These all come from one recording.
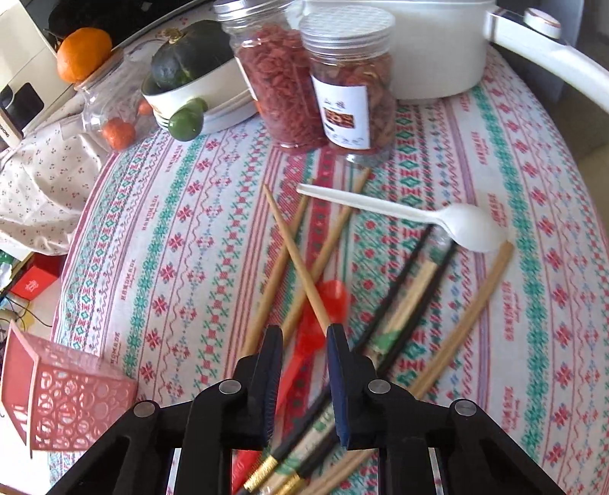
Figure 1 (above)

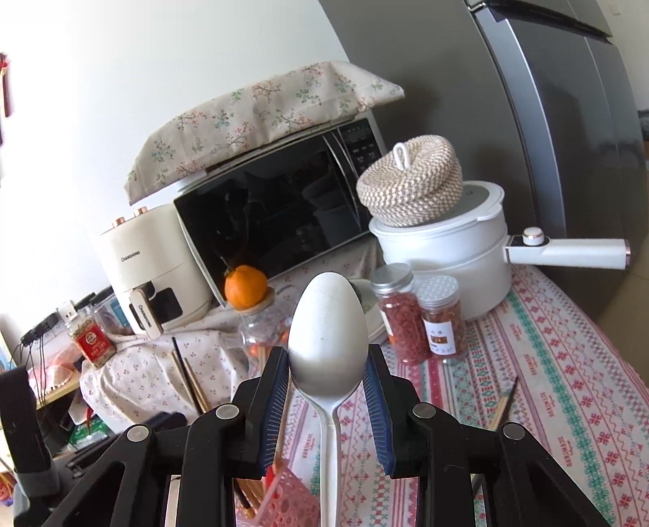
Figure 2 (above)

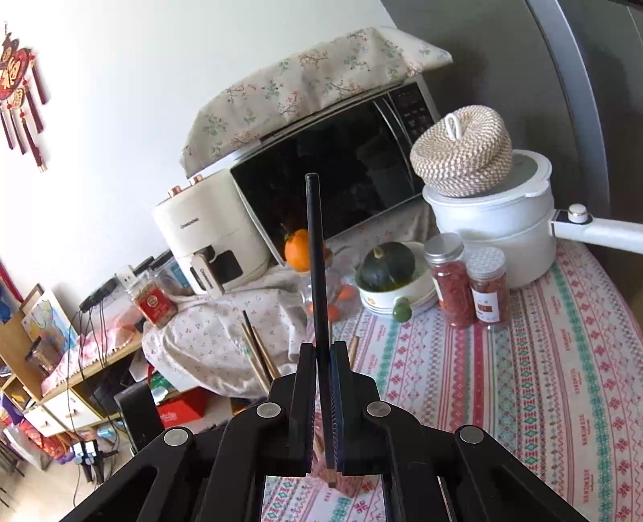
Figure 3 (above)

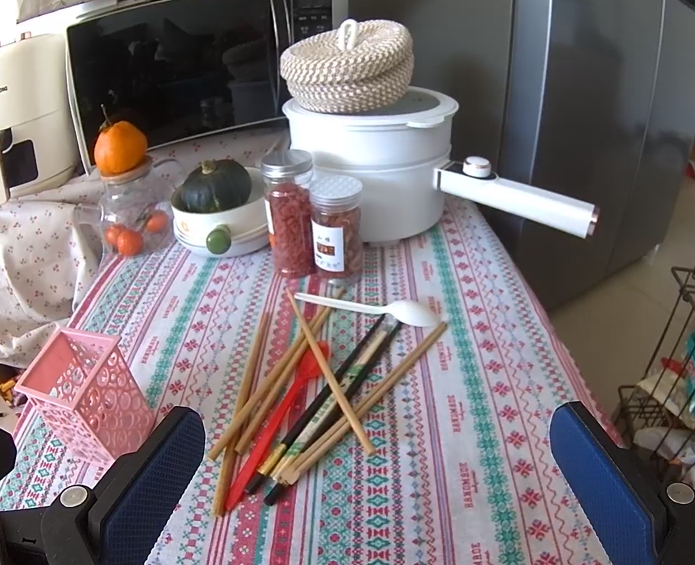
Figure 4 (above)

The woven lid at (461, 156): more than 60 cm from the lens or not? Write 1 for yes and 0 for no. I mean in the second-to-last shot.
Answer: 0
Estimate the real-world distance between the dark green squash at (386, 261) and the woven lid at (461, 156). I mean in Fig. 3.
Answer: 23.0 cm
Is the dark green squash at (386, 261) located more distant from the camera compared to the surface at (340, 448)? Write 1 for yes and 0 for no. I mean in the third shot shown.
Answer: 1
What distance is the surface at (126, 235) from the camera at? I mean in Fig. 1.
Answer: 24.9 cm
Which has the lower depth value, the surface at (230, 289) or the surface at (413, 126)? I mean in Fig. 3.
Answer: the surface at (413, 126)
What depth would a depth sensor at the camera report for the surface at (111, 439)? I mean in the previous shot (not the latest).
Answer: 87.8 cm
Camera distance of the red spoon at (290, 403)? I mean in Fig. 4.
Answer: 35.5 cm
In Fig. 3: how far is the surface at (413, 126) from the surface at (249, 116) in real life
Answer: 34.4 cm
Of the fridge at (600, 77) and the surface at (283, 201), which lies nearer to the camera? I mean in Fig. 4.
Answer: the surface at (283, 201)
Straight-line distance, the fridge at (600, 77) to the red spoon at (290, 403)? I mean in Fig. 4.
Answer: 70.2 cm
